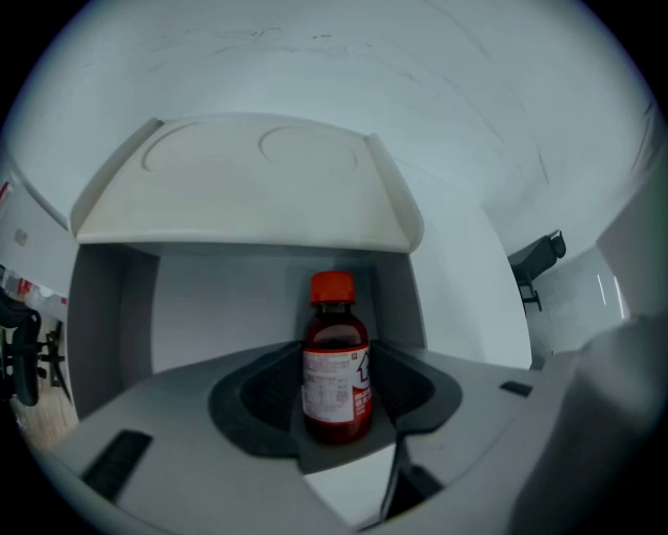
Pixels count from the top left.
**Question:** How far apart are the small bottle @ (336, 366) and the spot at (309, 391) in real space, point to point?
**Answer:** 0.026 m

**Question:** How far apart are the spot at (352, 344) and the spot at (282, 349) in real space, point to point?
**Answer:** 0.039 m

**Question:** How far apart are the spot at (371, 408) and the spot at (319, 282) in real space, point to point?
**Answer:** 0.089 m

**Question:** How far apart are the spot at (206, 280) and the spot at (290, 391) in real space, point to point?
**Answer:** 0.082 m

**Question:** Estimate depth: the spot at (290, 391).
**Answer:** 0.072 m

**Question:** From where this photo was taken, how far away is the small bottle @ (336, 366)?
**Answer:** 0.077 m

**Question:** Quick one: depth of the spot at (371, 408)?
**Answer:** 0.080 m

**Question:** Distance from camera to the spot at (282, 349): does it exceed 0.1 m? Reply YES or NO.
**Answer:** NO

